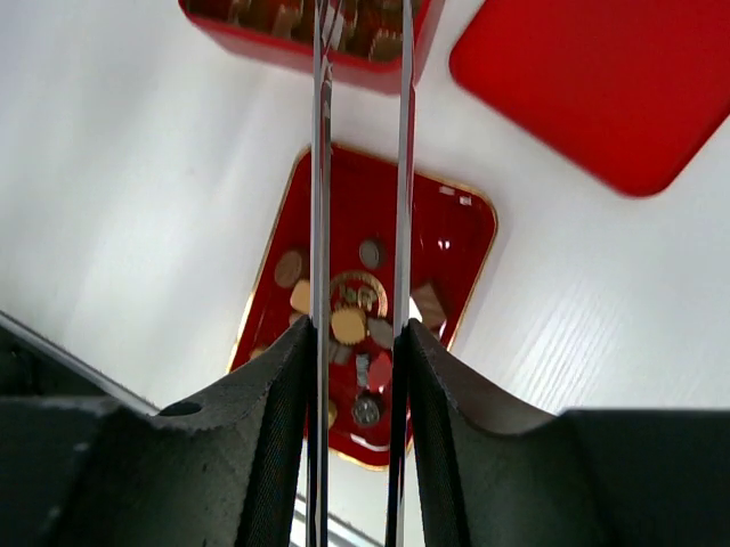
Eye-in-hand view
Does the hand show up to the right of the small red tray seen at (454, 221) in the frame? (Y/N)
N

Ignoring horizontal offset, is the red compartmented box seen at (269, 19) down or up from the small red tray seen at (454, 221) in the frame?
up

The red compartmented box seen at (269, 19) stays where it is. Does the small red tray seen at (454, 221) need to be moved left or right to reach it?
left

